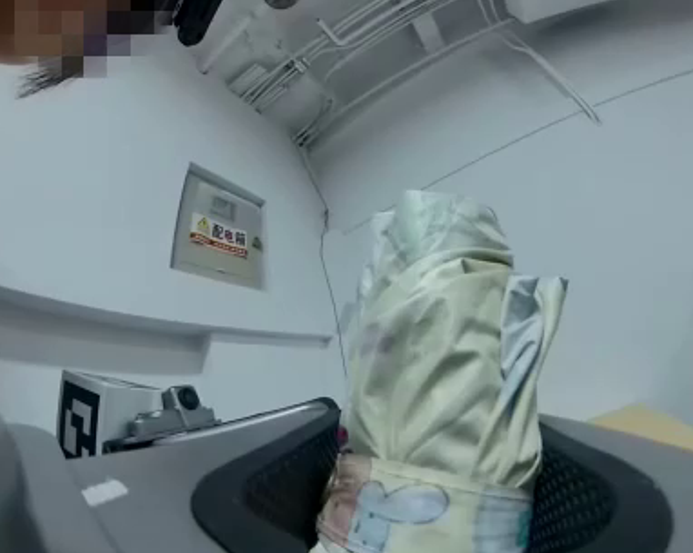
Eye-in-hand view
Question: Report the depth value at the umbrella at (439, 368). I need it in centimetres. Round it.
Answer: 7 cm

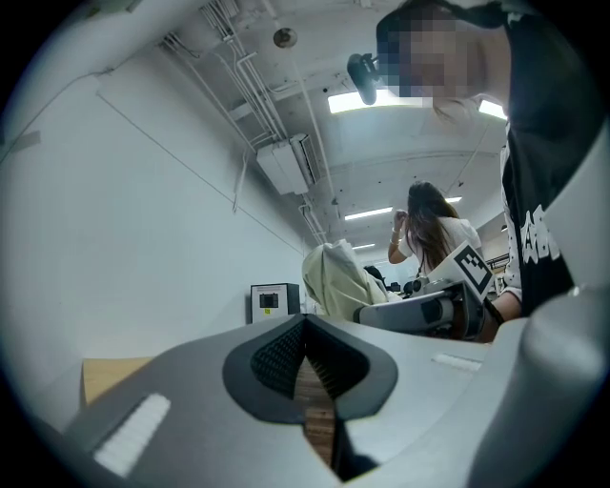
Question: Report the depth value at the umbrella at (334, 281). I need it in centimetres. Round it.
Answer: 16 cm

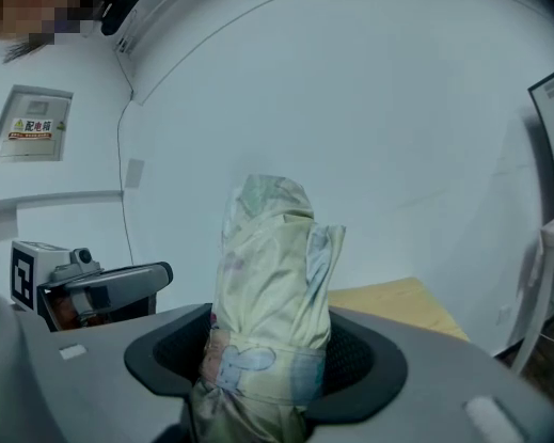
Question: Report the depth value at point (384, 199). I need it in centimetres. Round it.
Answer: 45 cm

